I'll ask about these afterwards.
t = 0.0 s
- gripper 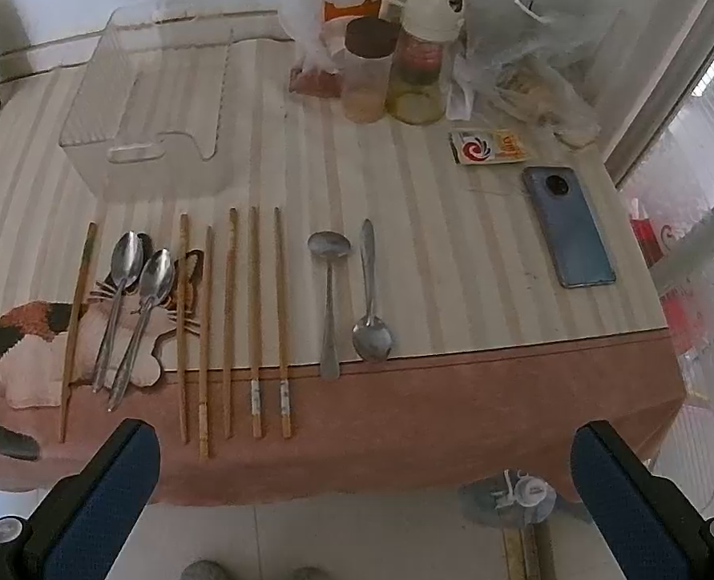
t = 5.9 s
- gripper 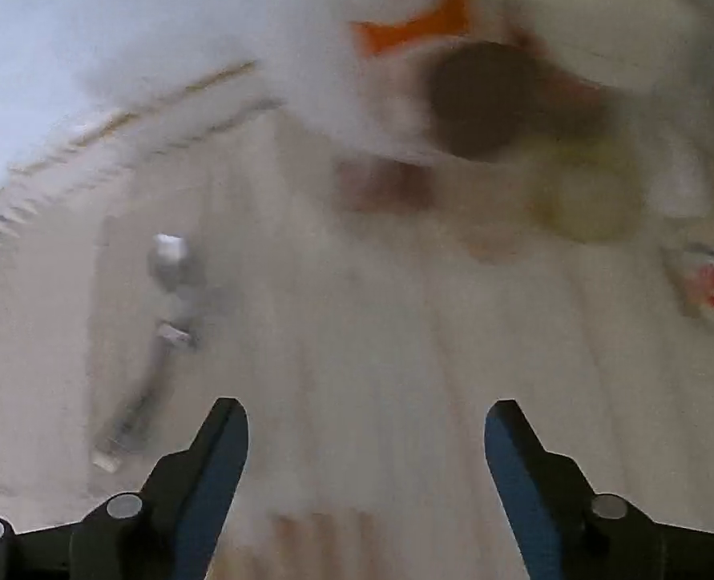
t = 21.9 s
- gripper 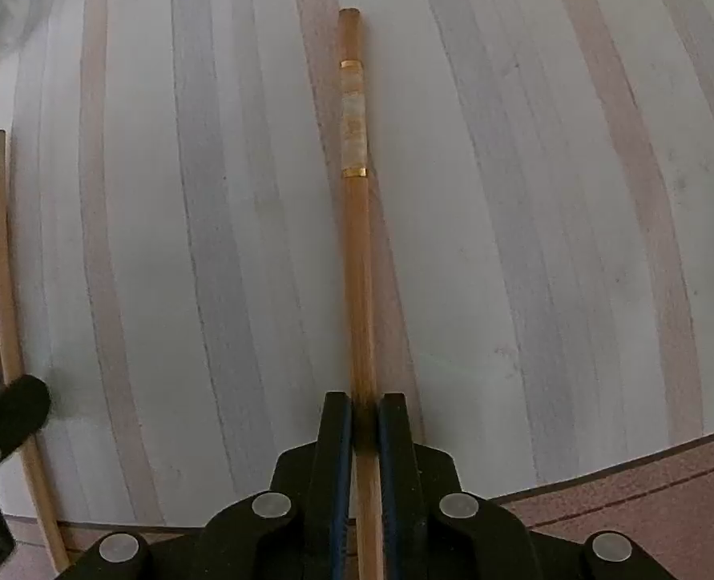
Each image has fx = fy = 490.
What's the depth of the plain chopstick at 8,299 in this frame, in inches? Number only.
6.0
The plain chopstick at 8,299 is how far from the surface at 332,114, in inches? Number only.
5.3
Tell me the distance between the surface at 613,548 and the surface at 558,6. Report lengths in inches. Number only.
5.7
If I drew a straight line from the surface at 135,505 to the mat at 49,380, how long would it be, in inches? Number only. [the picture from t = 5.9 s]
12.7
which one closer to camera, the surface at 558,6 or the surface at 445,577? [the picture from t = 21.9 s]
surface at 445,577
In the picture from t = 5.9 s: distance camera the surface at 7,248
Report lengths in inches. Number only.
15.5
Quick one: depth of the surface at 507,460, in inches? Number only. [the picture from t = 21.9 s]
4.9
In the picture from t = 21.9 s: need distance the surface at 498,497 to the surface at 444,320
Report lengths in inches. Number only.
2.0
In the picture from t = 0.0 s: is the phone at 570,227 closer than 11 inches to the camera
No
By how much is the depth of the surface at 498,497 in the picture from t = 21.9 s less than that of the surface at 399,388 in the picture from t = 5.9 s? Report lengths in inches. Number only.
5.4
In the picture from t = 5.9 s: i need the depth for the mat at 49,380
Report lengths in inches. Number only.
12.8
